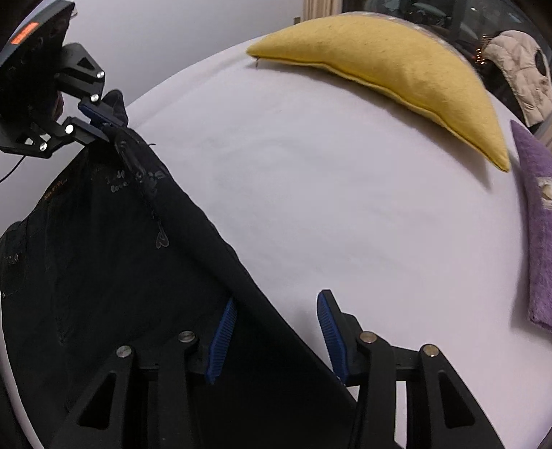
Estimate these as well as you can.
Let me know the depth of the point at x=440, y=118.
~0.199 m
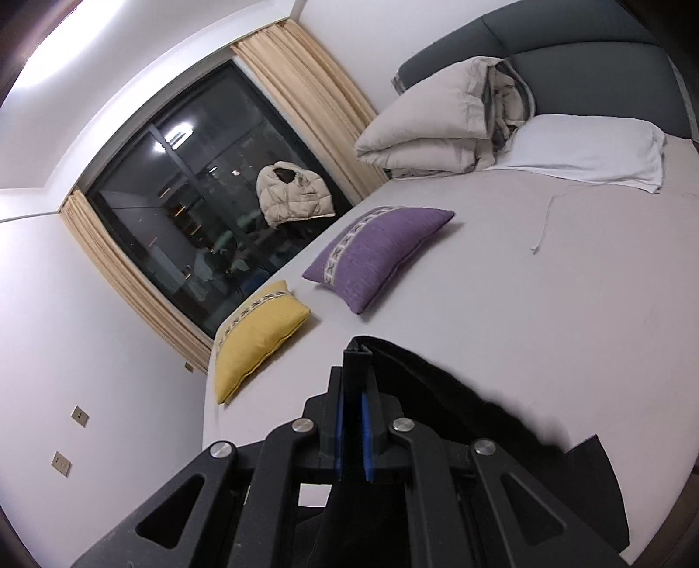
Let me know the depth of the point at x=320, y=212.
~1.947 m
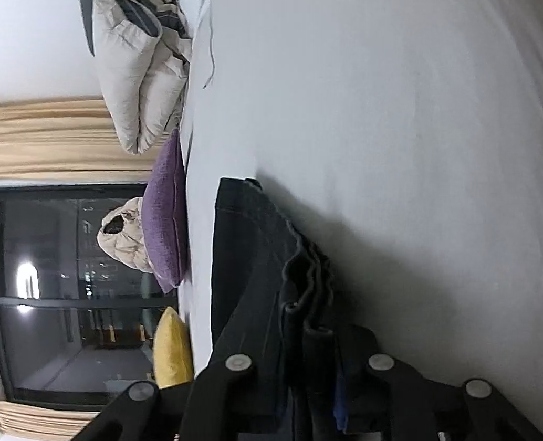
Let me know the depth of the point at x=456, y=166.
~0.097 m
